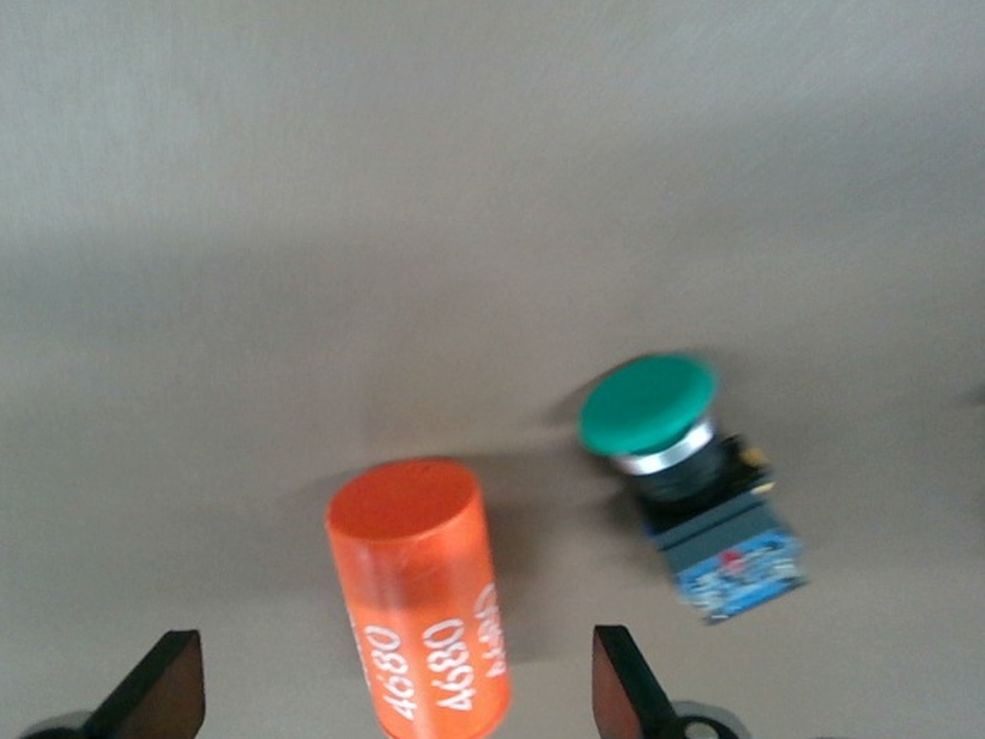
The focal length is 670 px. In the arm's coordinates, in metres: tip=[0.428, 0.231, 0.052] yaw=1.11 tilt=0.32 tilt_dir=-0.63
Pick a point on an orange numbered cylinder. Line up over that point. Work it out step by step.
Orange numbered cylinder: at (418, 604)
Where the gripper would land: (410, 585)
Gap right in the image ~ 0.002 m
Gap up in the image ~ -0.007 m
Image right, in the arm's axes = (cos(yaw), sin(yaw)) = (cos(1.11), sin(1.11)) = (0.445, 0.896)
Image up, in the arm's axes = (-sin(yaw), cos(yaw)) = (-0.896, 0.445)
Move = gap right * image right + gap up * image up = 0.002 * (0.445, 0.896) + (-0.007) * (-0.896, 0.445) = (0.007, -0.001) m
Target = tip + move = (0.428, 0.231) + (0.007, -0.001) = (0.435, 0.230) m
Distance to move = sqrt(0.007**2 + (-0.001)**2) = 0.007 m
Lined up before the move (within 0.02 m)? 0.007 < 0.02, so yes
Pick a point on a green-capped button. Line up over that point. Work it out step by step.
Green-capped button: at (681, 471)
Where the gripper would land: (410, 585)
Gap right in the image ~ 0.075 m
Gap up in the image ~ 0.028 m
Image right, in the arm's axes = (cos(yaw), sin(yaw)) = (cos(1.11), sin(1.11)) = (0.445, 0.896)
Image up, in the arm's axes = (-sin(yaw), cos(yaw)) = (-0.896, 0.445)
Move = gap right * image right + gap up * image up = 0.075 * (0.445, 0.896) + 0.028 * (-0.896, 0.445) = (0.008, 0.080) m
Target = tip + move = (0.428, 0.231) + (0.008, 0.080) = (0.436, 0.311) m
Distance to move = sqrt(0.008**2 + 0.080**2) = 0.080 m
Lined up before the move (within 0.02 m)? 0.080 >= 0.02, so no
